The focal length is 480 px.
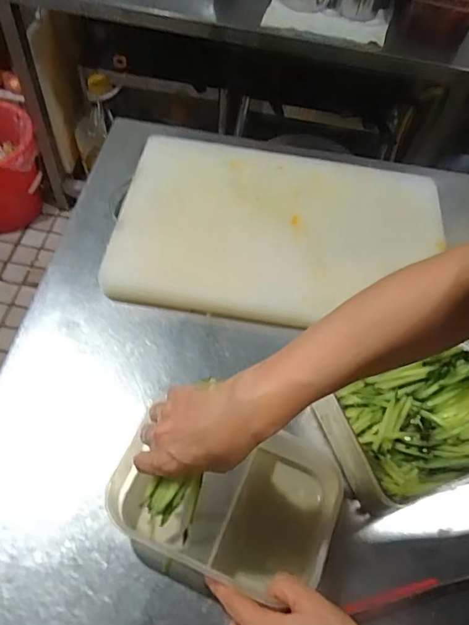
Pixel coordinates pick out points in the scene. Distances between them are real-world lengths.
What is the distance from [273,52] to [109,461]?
0.937m

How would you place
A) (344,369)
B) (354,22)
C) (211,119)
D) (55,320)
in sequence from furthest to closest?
(211,119) > (354,22) > (55,320) > (344,369)

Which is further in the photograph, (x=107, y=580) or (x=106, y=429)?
(x=106, y=429)

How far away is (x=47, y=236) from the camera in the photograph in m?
1.579

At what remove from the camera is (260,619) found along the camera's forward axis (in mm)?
368

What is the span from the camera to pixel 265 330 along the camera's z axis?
0.588 m

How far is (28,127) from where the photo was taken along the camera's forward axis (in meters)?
1.411

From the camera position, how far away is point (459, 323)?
34.1 cm

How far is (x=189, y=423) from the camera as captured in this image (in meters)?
0.357

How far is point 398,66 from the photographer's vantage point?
3.547ft

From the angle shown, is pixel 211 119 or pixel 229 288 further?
pixel 211 119

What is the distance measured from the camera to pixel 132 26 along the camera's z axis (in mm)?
1090

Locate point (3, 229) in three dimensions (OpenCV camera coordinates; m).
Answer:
(-0.760, -0.272, 1.572)

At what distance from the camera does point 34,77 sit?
130.4 centimetres

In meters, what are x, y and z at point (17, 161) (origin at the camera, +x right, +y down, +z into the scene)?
(-0.616, -0.428, 1.358)

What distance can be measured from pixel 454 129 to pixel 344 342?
111.2 centimetres

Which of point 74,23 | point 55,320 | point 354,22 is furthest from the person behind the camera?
point 74,23

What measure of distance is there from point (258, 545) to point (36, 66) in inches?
54.38

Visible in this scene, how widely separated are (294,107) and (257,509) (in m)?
1.258

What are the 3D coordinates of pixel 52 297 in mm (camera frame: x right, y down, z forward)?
(-223, -19, 584)

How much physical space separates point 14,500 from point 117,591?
132 millimetres

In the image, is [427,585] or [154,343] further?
[154,343]

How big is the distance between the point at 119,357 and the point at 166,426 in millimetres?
214
